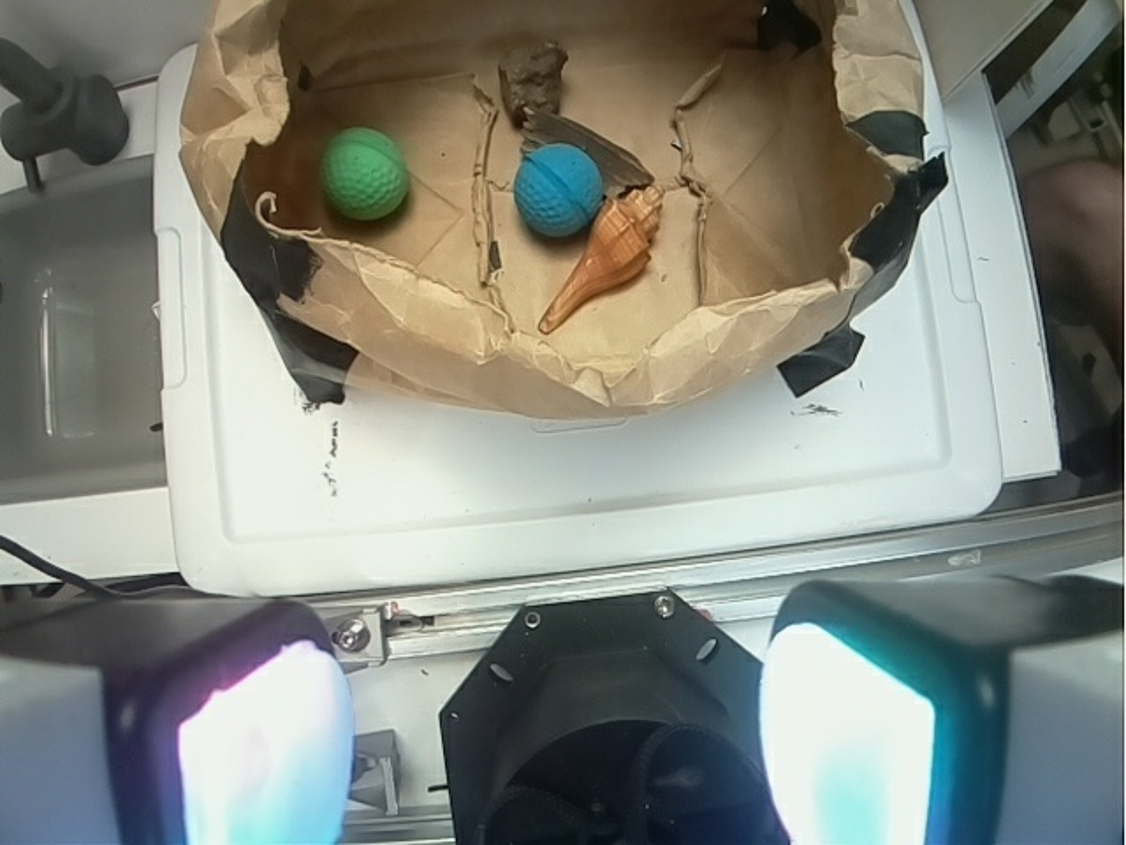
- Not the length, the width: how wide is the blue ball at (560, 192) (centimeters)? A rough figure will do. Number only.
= 4
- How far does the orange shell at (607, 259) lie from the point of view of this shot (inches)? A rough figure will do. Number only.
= 11
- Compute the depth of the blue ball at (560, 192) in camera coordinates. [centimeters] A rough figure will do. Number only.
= 25
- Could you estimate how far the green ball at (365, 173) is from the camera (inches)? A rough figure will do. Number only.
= 10
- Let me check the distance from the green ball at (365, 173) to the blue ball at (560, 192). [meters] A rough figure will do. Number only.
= 0.09
